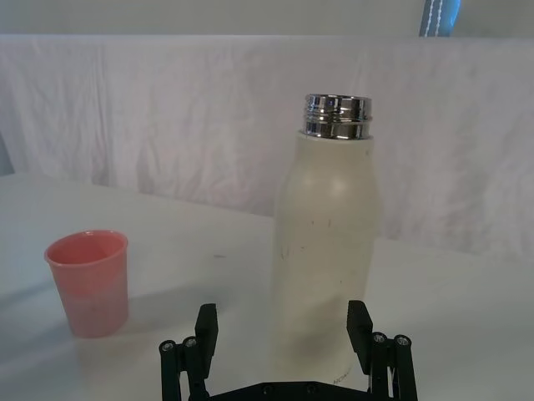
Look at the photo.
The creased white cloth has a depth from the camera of 65.5 centimeters.
